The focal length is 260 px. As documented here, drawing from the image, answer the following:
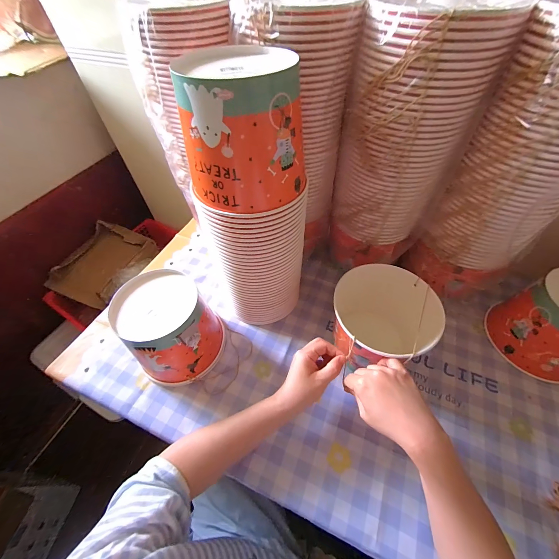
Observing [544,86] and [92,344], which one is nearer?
[544,86]

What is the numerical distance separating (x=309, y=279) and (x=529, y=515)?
0.482 metres

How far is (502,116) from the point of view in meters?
0.308

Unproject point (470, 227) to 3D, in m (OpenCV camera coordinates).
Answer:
(0.292, -0.080, 0.401)

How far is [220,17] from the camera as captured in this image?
0.333 meters

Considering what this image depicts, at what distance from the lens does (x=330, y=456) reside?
1.307ft

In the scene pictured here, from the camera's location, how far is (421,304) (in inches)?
15.57

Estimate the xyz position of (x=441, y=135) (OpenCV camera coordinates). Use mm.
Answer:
(211, -187, 341)

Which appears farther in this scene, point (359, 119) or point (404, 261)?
point (404, 261)

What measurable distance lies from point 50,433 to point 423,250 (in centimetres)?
138.3

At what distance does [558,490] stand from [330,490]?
0.317 metres

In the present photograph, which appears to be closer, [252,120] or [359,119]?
[252,120]

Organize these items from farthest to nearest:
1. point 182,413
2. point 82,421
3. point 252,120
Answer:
point 82,421 > point 182,413 > point 252,120

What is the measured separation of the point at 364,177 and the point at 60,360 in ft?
2.054

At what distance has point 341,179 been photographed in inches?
17.83

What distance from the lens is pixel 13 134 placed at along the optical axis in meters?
0.764

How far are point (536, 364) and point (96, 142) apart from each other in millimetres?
1530

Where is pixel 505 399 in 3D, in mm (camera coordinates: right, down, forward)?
(382, 202, 442)

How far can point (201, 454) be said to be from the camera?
34.3 cm

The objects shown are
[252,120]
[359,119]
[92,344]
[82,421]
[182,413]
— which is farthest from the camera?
[82,421]

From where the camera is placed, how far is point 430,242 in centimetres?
45.7

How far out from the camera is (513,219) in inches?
13.88

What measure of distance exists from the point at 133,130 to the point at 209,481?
3.469 ft
